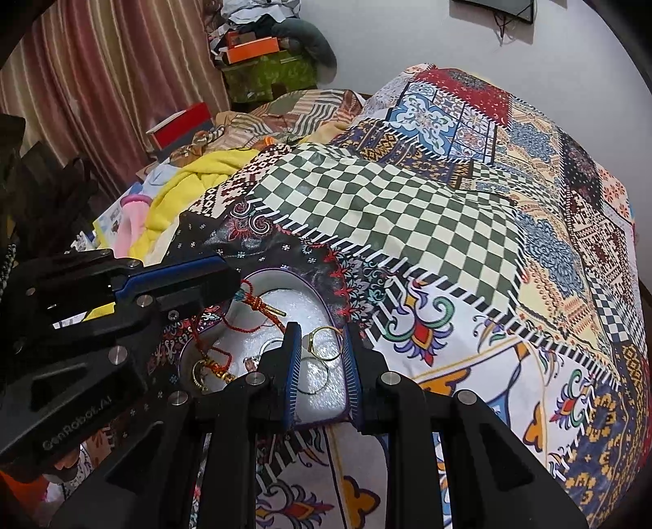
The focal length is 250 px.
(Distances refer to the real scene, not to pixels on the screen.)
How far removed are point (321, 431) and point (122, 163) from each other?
1.69 m

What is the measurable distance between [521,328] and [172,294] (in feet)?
0.66

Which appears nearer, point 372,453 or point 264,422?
point 264,422

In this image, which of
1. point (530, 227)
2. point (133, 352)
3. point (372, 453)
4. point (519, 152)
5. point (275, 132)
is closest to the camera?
point (133, 352)

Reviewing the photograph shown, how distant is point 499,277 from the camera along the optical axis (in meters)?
0.15

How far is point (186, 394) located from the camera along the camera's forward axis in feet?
0.22

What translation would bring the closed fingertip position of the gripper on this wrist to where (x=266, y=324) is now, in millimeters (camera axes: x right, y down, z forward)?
(-31, -4, 14)

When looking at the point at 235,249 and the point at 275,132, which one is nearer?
the point at 235,249

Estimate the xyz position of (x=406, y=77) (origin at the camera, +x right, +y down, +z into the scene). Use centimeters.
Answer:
(21.0, -45.6, 44.2)

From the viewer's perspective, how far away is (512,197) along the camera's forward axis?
23.6 centimetres

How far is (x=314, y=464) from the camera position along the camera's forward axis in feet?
0.38

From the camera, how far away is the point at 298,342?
105mm

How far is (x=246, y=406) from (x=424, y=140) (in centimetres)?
44.4

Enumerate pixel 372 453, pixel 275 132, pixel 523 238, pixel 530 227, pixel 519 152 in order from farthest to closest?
pixel 275 132 → pixel 519 152 → pixel 530 227 → pixel 523 238 → pixel 372 453

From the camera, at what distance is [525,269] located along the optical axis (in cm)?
14.6

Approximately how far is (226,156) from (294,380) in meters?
0.39

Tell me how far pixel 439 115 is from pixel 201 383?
1.766 ft

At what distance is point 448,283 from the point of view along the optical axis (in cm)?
14.7

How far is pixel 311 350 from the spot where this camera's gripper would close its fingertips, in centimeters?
1.2

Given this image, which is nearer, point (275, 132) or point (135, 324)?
point (135, 324)

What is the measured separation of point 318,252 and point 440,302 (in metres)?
0.10

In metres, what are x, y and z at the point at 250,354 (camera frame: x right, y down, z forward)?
(-0.038, 0.048, 0.134)

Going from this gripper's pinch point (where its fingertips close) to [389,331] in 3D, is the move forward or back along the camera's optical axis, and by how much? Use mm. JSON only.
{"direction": "forward", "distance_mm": 26}

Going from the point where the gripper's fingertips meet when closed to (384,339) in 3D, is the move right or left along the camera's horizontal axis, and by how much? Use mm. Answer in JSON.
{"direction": "right", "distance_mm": 42}

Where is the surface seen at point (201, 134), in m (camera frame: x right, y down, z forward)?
(-0.394, -0.459, 0.702)

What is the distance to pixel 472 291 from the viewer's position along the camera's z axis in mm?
142

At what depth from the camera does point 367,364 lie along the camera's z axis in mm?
87
